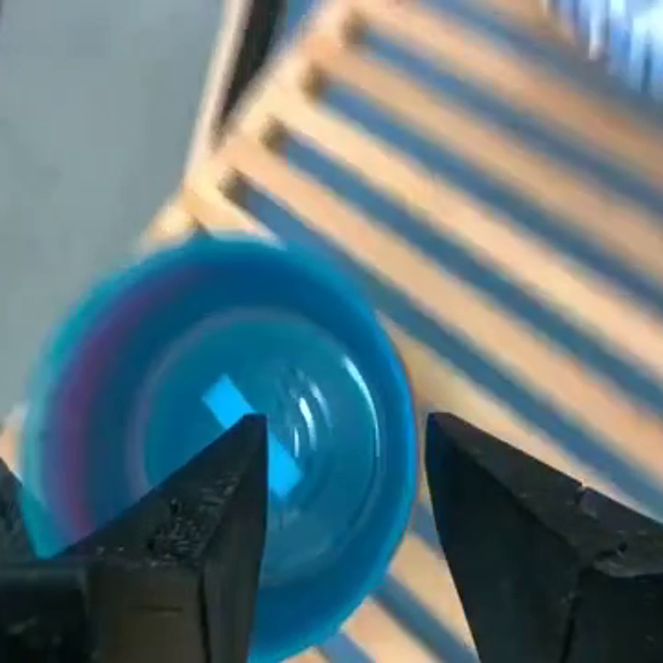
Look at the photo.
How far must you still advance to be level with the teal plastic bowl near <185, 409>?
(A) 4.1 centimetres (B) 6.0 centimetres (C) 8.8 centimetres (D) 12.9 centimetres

(C)

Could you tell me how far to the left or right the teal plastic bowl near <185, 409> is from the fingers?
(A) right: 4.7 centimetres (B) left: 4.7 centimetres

(B)

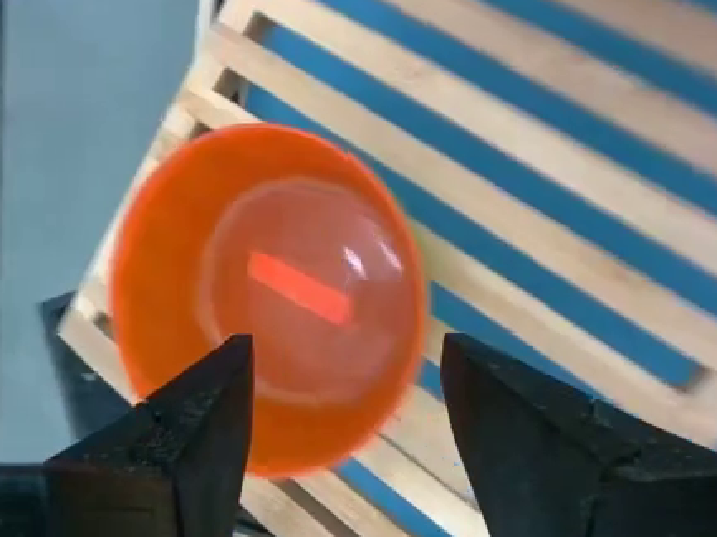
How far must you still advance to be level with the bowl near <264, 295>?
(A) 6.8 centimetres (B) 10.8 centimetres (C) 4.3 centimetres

(B)

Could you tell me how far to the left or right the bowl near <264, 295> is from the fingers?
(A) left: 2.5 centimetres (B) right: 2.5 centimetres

(A)

